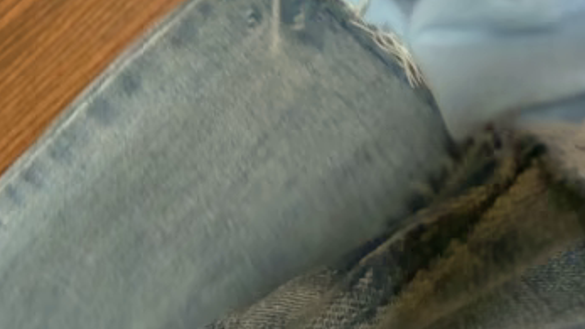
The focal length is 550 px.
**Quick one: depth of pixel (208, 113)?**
approximately 0.197 m

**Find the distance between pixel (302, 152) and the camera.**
approximately 0.190 m

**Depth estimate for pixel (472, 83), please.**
approximately 0.171 m

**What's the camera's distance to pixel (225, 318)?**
approximately 0.202 m

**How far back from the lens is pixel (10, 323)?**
approximately 0.228 m

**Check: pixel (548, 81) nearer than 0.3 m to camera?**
yes

